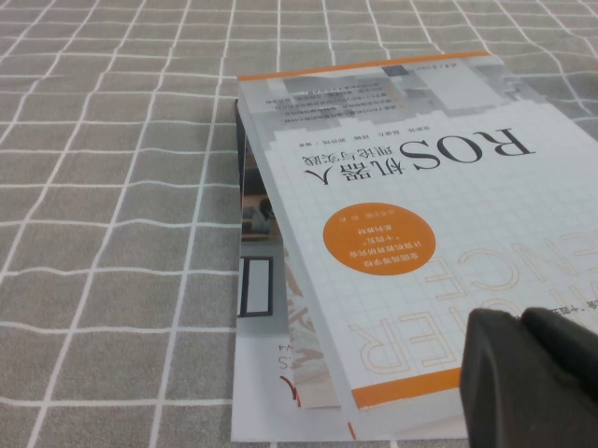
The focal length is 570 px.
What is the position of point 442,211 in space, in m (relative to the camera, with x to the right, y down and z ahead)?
(0.064, -0.008, 0.258)

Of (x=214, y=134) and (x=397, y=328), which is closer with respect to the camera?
(x=397, y=328)

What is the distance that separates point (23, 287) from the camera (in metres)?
0.297

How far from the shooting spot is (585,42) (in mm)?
526

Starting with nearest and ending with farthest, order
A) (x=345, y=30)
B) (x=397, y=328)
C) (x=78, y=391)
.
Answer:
(x=397, y=328)
(x=78, y=391)
(x=345, y=30)

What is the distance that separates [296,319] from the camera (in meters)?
0.248

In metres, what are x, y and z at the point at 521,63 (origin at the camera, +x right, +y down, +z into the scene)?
(0.191, -0.144, 0.496)

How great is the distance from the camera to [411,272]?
0.226m

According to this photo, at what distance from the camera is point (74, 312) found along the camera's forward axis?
28.5 cm

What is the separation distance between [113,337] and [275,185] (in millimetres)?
106

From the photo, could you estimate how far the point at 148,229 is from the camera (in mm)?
333

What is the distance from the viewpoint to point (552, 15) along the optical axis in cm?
57.6

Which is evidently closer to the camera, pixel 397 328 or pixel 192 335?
pixel 397 328

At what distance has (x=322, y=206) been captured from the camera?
0.850 feet

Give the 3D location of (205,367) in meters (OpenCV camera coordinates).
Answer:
(-0.044, 0.063, 0.260)

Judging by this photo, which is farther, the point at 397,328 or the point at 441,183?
the point at 441,183

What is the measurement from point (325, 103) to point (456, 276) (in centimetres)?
15.4

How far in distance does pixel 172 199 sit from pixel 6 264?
0.098 meters

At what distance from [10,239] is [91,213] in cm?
4.5

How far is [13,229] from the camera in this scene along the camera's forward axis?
1.090ft

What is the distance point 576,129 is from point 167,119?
0.906 ft

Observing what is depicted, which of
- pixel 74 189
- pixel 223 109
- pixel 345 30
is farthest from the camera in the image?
pixel 345 30

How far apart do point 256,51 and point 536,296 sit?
14.76 inches
